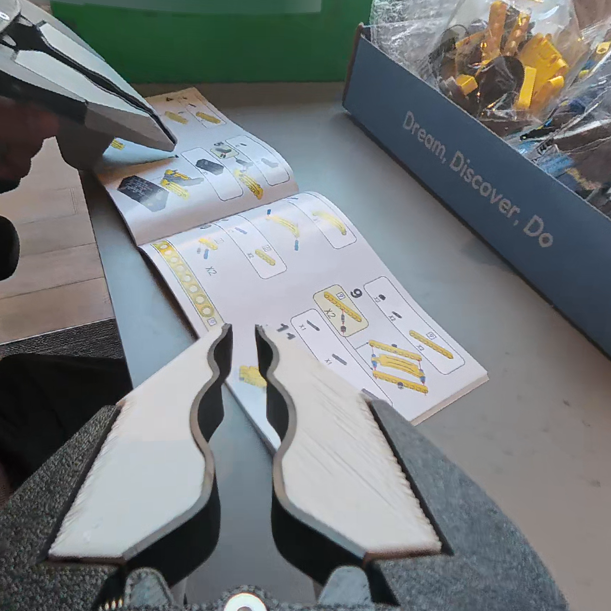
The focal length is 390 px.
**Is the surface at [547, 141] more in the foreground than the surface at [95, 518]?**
Nope

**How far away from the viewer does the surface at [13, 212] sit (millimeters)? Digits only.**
1240

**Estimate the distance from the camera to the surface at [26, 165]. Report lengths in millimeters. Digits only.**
287

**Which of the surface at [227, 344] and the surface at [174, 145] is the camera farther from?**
surface at [174, 145]

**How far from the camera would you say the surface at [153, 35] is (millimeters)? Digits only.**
369

